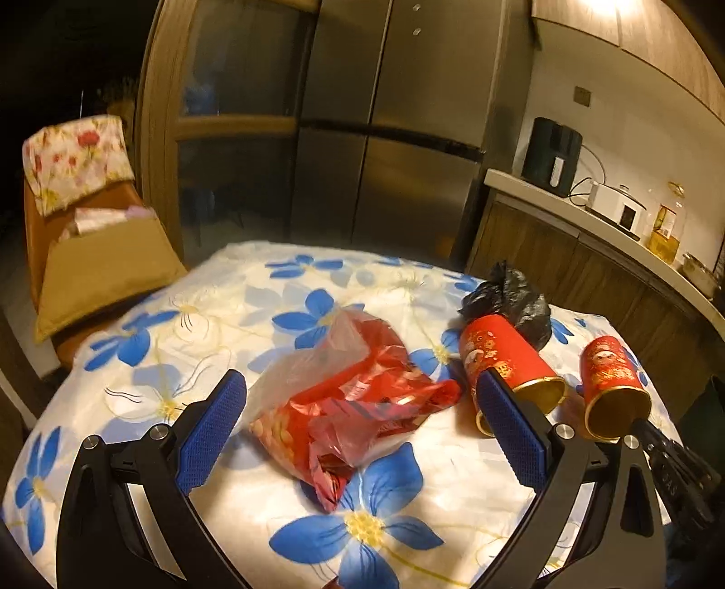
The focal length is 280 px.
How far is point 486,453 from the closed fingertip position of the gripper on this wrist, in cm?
12.2

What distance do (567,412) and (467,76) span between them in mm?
784

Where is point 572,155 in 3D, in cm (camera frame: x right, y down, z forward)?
(85.3, -56.9, 77.4)

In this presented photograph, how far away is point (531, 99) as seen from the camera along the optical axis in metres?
0.90

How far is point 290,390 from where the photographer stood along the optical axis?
12.3 centimetres

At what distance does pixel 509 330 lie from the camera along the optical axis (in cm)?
20.2

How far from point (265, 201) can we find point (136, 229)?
2.111 ft

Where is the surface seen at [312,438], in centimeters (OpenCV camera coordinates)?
(-2.2, 6.5, 11.5)

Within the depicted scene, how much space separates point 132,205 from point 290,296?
0.75 m

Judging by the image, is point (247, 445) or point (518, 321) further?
point (518, 321)

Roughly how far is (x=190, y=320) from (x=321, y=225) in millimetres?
875

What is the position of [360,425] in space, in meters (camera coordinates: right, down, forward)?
(0.000, 0.057, 0.114)

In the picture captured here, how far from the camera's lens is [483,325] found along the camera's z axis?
0.21 m

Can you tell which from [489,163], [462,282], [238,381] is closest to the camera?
[238,381]

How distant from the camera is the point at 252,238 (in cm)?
116.5

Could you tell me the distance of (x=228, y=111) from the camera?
30.35 inches

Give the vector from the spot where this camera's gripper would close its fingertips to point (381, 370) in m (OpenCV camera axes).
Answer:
(0.010, 0.000, -0.001)

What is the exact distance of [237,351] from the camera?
20.1 cm

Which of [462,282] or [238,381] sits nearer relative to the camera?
[238,381]

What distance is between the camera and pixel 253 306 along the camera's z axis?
25.9cm

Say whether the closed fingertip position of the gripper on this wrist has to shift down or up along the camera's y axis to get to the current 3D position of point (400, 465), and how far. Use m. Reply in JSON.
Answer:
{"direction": "down", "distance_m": 0.069}

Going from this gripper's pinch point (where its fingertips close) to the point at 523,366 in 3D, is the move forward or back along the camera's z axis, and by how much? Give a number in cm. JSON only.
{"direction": "forward", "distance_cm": 3.2}

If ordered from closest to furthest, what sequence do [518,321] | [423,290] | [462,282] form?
[518,321] < [423,290] < [462,282]

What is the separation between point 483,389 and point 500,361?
86mm

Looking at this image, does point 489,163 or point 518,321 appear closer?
point 518,321

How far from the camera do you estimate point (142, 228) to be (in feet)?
1.84

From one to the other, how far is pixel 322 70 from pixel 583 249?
3.520 ft
